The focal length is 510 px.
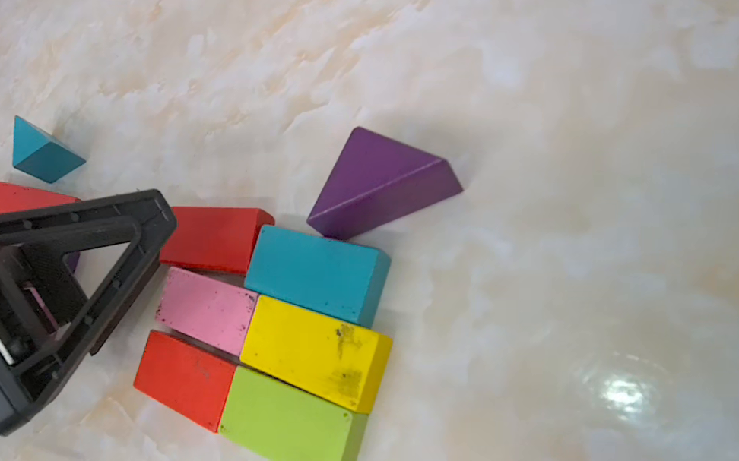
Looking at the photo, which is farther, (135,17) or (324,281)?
(135,17)

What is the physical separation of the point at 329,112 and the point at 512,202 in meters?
0.10

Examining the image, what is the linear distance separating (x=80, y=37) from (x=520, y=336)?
372 mm

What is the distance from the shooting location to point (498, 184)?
0.22 metres

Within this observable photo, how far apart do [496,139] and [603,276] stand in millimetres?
64

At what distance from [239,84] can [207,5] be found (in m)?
0.07

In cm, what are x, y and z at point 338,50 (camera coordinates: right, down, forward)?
(-1.9, -8.3, 27.2)

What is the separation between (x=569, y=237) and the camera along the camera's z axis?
204mm

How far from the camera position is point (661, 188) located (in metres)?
0.20

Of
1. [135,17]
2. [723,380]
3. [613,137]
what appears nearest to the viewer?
[723,380]

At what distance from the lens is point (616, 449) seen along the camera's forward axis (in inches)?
6.96

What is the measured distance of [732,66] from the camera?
204mm

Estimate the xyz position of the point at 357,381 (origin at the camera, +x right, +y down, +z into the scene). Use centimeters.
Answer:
(-0.5, 5.5, 19.7)

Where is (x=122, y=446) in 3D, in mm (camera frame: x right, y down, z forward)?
(-135, 110, 248)

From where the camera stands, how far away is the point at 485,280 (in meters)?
0.21

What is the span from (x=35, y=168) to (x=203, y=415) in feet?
0.72

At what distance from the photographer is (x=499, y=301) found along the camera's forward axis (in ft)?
0.67

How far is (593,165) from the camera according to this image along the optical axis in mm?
209

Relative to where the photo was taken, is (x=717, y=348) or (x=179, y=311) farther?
(x=179, y=311)

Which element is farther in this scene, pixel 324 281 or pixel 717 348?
pixel 324 281

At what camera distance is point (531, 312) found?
0.20m

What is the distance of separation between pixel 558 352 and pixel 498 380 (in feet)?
0.07

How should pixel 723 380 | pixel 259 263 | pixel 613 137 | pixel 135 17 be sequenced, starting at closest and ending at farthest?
pixel 723 380 → pixel 613 137 → pixel 259 263 → pixel 135 17
